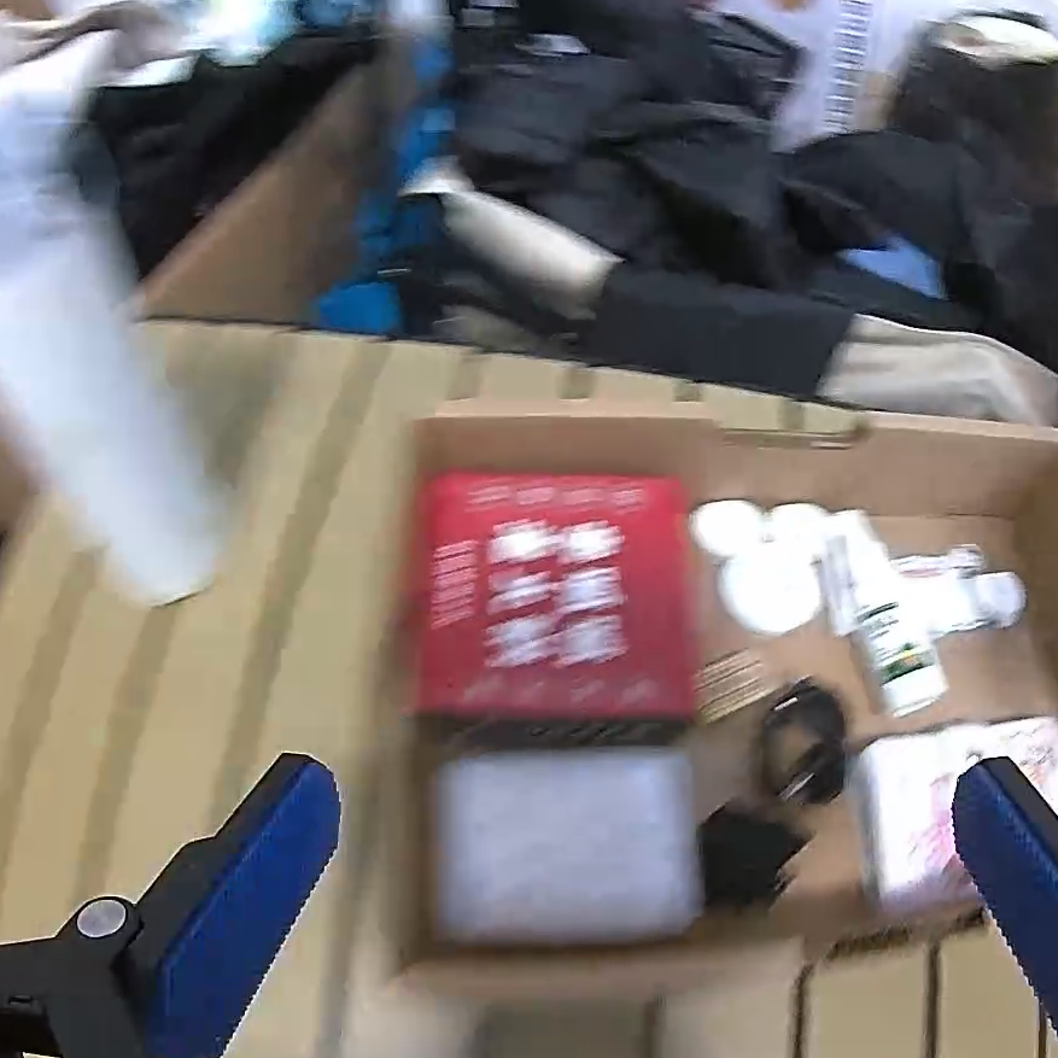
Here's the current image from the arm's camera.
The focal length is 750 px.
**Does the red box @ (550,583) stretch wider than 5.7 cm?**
yes

